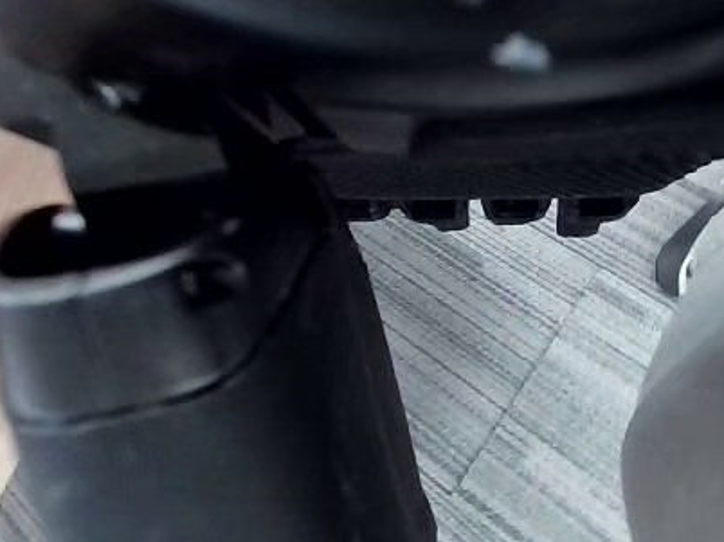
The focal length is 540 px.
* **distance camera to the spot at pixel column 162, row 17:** 5 centimetres.
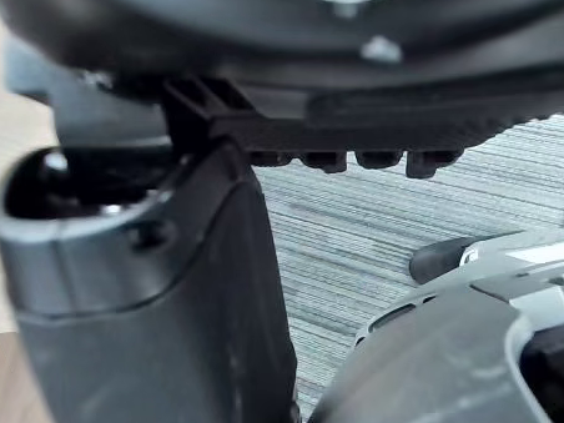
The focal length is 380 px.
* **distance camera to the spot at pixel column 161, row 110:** 5 centimetres.
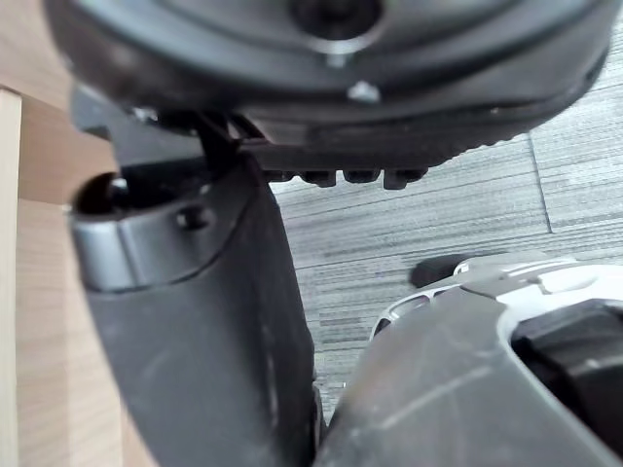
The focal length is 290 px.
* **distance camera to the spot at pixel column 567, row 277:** 10 centimetres.
